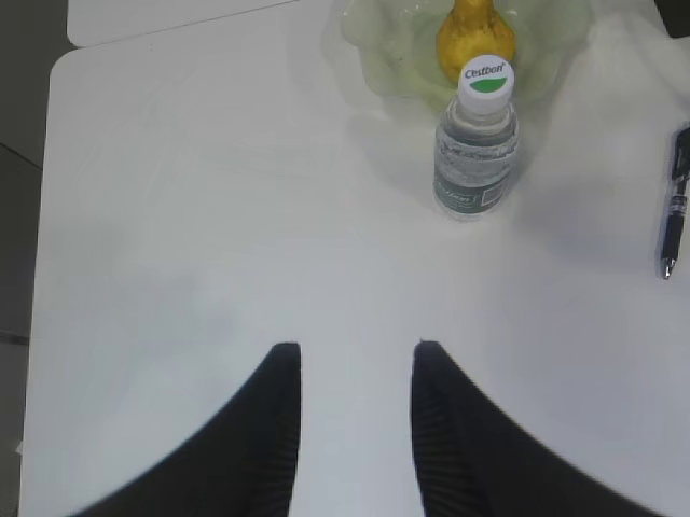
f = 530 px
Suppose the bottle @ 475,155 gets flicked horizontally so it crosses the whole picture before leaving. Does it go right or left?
left
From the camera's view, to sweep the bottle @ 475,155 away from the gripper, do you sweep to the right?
yes
